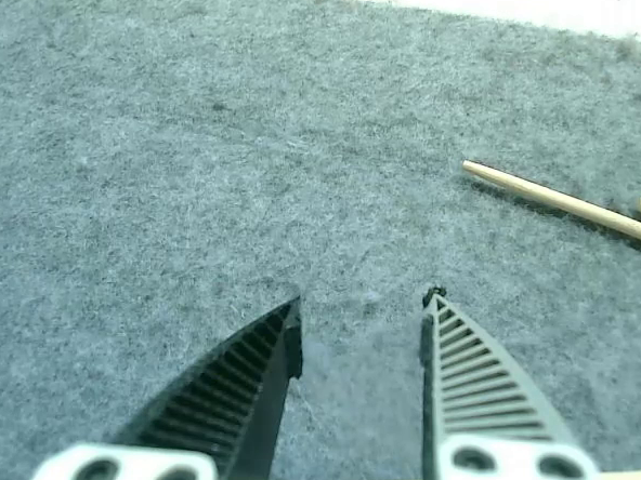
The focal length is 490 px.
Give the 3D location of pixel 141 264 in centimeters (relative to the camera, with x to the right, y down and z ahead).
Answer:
(-6.9, 0.9, 18.8)

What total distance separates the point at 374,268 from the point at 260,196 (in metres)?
0.06

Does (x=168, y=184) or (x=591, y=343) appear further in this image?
(x=168, y=184)

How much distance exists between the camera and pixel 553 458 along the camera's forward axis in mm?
68

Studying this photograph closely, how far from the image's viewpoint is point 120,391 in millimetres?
169

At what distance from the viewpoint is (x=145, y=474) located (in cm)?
7.3

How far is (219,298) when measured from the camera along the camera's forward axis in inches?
7.05

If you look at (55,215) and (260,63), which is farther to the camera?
(260,63)

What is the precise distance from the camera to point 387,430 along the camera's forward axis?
0.15 meters

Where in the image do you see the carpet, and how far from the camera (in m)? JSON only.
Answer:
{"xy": [195, 138], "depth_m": 0.210}

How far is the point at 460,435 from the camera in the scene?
0.07 metres

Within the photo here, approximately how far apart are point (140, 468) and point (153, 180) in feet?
0.49

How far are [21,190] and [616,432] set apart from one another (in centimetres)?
23.8

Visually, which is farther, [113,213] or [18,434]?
[113,213]

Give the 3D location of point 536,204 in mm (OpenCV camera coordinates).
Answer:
(80, -13, 181)

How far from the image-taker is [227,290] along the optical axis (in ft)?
0.59

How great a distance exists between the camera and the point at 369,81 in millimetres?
213

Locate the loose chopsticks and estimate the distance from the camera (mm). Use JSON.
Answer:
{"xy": [561, 203], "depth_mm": 176}

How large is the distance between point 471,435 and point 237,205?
0.14 m
